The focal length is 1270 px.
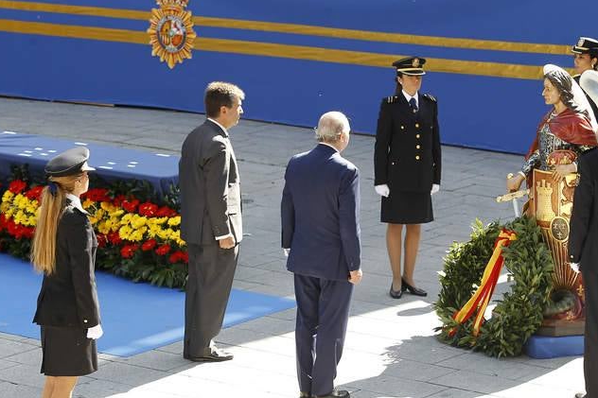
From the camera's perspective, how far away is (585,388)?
8.09 metres

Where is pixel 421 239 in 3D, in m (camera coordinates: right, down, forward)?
(1.22, 0.41, 12.64)

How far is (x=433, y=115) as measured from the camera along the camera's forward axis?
35.1 ft

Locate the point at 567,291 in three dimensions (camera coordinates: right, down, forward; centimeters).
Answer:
(192, 66, 903)

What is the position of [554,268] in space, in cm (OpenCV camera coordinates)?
(182, 50, 898)

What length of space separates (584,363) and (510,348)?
1014 millimetres

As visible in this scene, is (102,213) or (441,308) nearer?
(441,308)

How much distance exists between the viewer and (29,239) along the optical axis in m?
12.2

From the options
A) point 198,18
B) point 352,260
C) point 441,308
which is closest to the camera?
point 352,260

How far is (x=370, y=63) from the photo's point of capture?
17923 mm

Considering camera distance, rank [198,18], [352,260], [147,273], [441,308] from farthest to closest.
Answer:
[198,18] > [147,273] > [441,308] > [352,260]

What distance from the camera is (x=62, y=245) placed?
6.81m

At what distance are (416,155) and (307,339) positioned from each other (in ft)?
9.72

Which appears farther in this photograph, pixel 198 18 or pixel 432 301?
pixel 198 18

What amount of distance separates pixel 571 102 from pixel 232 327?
3.11 metres

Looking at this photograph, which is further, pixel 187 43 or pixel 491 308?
pixel 187 43

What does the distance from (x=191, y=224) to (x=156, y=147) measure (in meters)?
8.63

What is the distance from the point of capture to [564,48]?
53.0 feet

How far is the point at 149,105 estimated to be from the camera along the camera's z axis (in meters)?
20.3

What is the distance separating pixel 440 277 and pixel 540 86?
7317 millimetres

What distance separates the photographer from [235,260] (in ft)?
29.7

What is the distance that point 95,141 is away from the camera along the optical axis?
58.2ft

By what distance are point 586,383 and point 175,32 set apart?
12.9 metres
